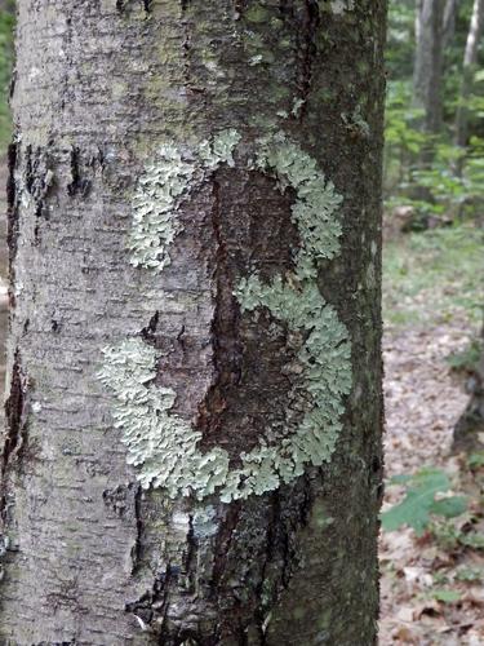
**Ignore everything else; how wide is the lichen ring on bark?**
143mm

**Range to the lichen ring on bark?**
638mm

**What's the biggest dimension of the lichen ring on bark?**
210mm

